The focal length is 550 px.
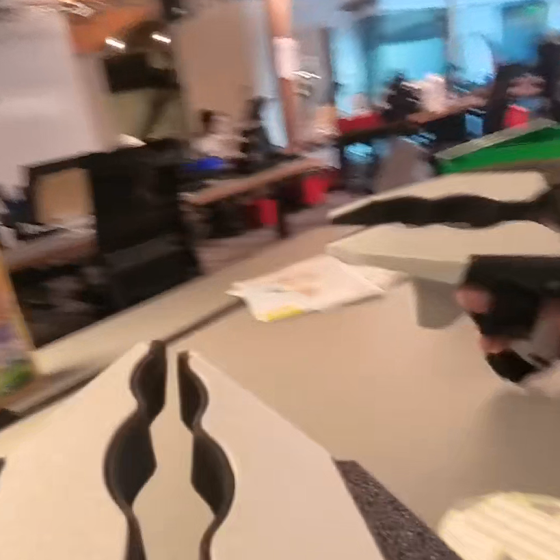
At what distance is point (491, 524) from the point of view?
9.27 inches

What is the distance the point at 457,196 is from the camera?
1.038ft

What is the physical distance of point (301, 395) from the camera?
0.39m

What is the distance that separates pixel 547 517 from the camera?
0.776 feet

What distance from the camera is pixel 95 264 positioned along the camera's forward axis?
2.38 m

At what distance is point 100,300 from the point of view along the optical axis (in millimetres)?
2344
